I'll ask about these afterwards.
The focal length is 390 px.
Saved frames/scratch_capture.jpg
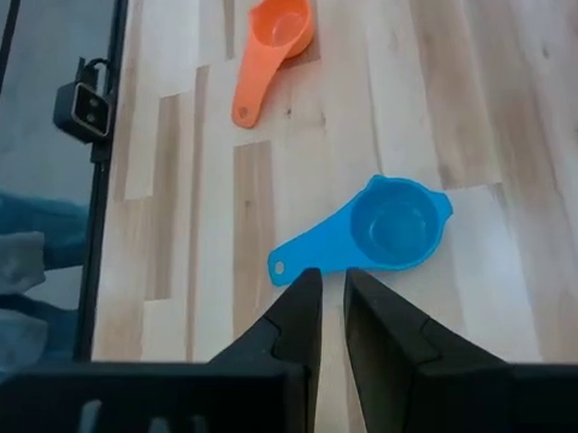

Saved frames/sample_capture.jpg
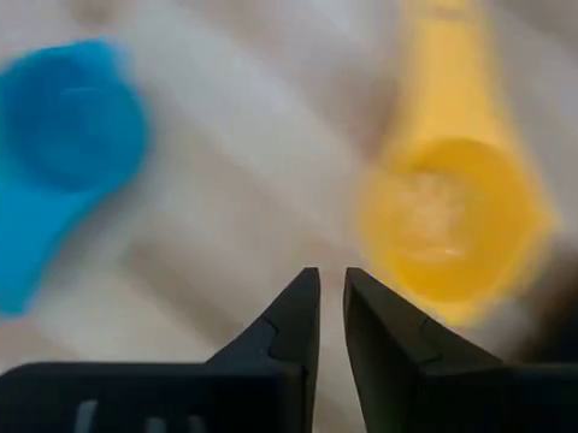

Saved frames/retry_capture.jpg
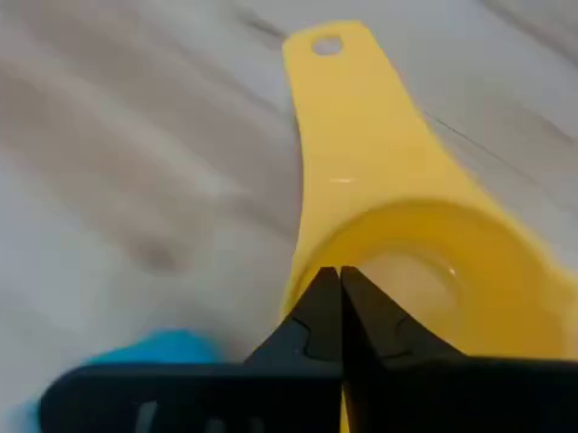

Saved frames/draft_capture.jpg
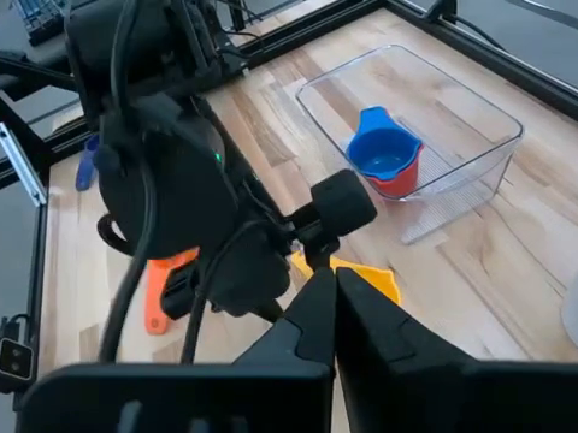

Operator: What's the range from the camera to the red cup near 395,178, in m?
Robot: 0.438 m
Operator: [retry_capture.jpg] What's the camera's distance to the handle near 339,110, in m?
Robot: 0.151 m
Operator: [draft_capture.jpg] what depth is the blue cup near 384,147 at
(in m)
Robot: 0.480 m
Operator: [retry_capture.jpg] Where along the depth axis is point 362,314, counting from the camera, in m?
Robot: 0.075 m
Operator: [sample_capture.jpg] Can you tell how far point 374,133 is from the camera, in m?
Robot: 0.209 m
